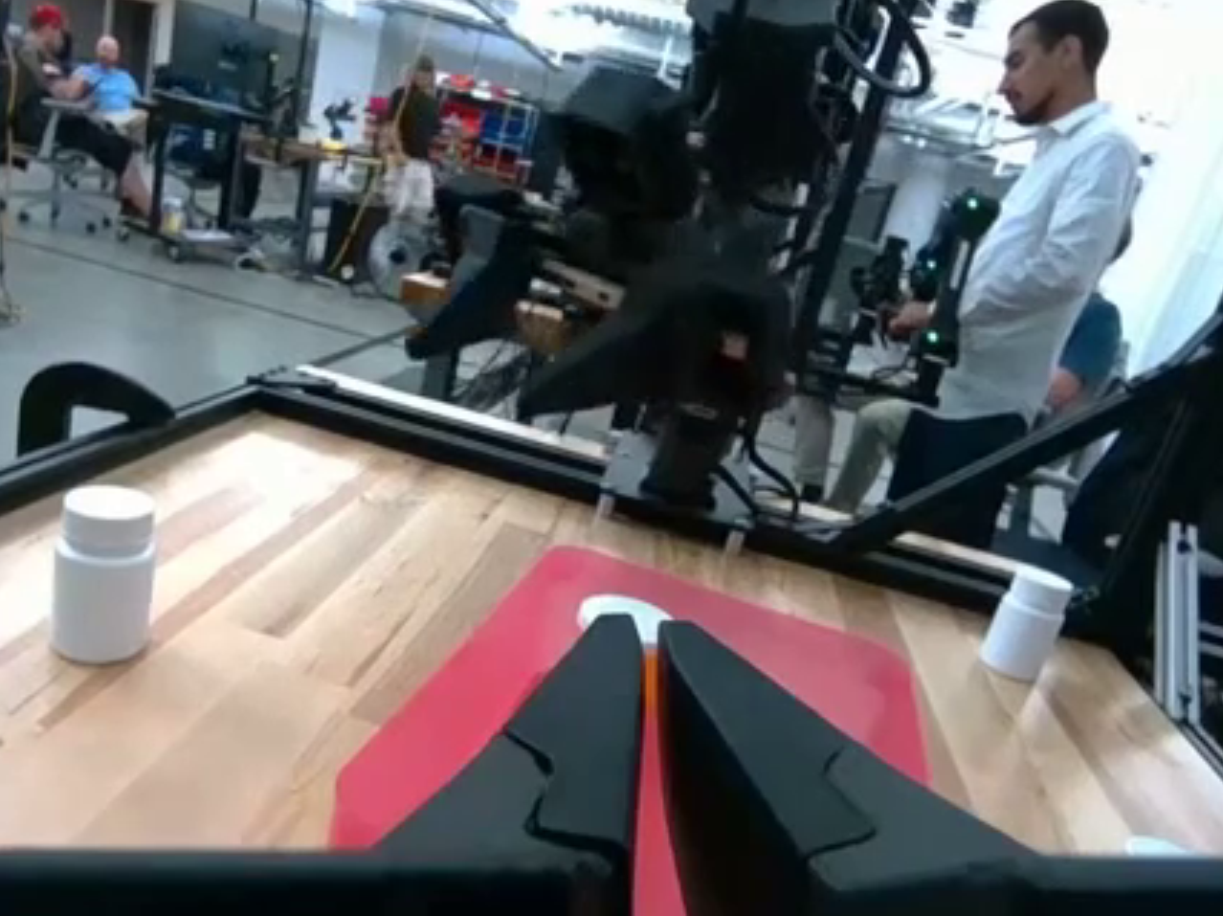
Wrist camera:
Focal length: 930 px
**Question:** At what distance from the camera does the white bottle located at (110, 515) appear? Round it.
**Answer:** ~39cm.

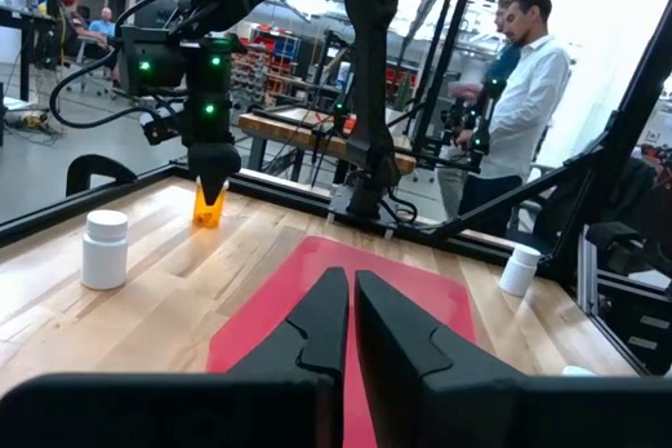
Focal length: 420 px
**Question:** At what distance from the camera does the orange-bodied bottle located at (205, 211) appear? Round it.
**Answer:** ~60cm.

